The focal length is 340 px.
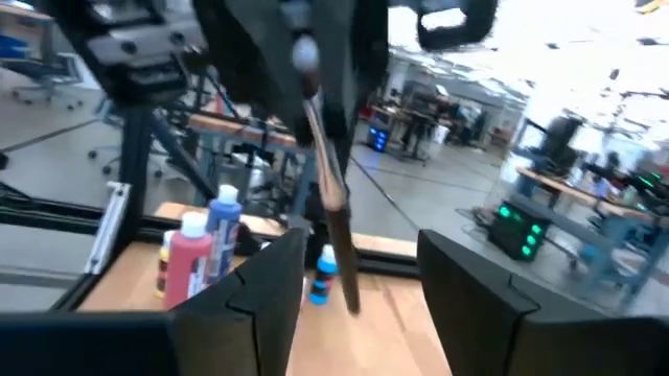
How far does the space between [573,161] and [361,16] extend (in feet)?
13.234

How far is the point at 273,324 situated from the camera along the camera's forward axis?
70mm

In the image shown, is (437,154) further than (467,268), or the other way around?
(437,154)

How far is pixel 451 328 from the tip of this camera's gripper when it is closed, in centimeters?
3.6

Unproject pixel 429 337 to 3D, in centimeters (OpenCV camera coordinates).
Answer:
(16.3, 25.8, 57.1)

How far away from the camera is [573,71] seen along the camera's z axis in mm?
4006

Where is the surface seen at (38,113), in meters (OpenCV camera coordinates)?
(-3.231, -0.788, 3.691)

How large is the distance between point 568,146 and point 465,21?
4.085 metres

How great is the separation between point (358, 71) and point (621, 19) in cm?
494.6

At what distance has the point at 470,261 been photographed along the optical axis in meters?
0.080

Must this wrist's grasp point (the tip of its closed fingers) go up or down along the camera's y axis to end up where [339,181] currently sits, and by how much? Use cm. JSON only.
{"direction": "up", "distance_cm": 2.0}

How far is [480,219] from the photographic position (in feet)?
13.987

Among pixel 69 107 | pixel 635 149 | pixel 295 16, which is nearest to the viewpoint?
pixel 295 16

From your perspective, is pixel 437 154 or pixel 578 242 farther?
pixel 437 154

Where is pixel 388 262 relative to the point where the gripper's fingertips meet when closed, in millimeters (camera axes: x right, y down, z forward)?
(113, 155, 651)

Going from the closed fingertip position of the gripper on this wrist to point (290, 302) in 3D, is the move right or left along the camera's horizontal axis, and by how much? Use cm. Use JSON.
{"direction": "left", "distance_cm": 2.1}

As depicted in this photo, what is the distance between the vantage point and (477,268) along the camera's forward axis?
0.077 meters

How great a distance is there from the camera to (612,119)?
3618 mm

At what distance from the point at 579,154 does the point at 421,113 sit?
2565 millimetres

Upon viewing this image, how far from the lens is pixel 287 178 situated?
301.0cm

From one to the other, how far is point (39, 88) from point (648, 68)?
692.4 centimetres

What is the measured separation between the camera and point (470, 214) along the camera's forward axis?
440.3 cm

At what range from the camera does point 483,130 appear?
5.228 meters

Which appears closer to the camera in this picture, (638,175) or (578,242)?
(638,175)

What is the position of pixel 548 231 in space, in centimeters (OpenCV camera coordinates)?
(228.1, 48.8, 357.3)

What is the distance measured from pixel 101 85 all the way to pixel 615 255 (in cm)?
390.1

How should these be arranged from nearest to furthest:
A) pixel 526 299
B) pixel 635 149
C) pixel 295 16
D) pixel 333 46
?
pixel 526 299, pixel 333 46, pixel 295 16, pixel 635 149
